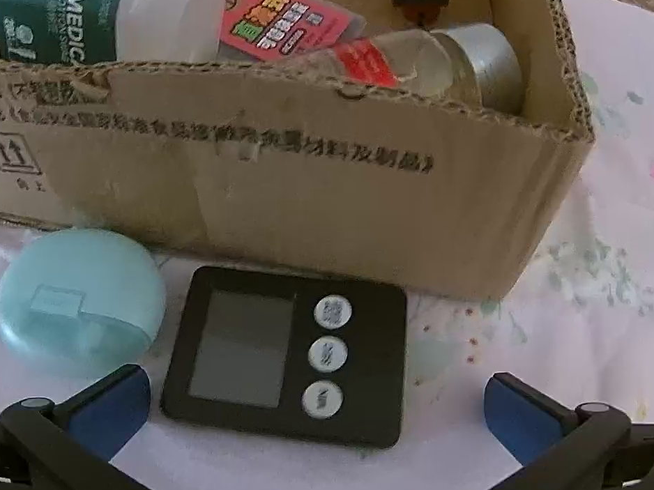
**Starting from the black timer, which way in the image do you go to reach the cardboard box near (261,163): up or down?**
up

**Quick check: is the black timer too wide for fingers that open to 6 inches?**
no

